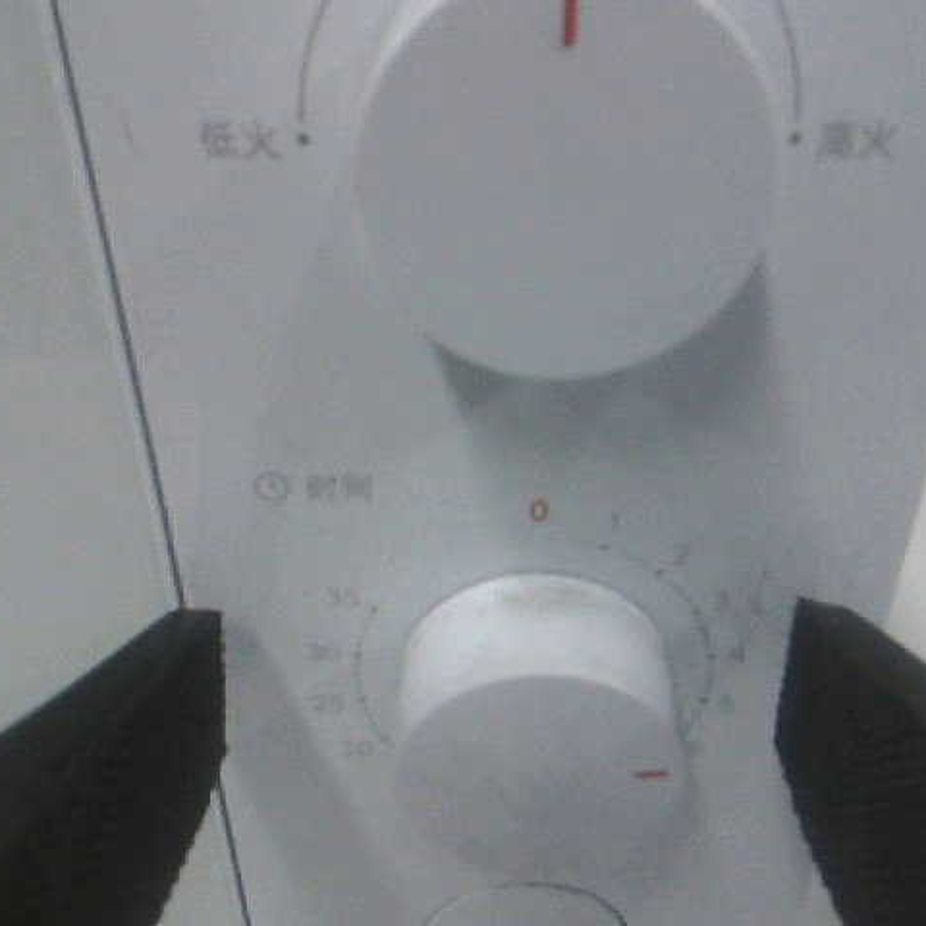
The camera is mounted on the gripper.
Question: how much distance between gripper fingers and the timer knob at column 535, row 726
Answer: 0.9 cm.

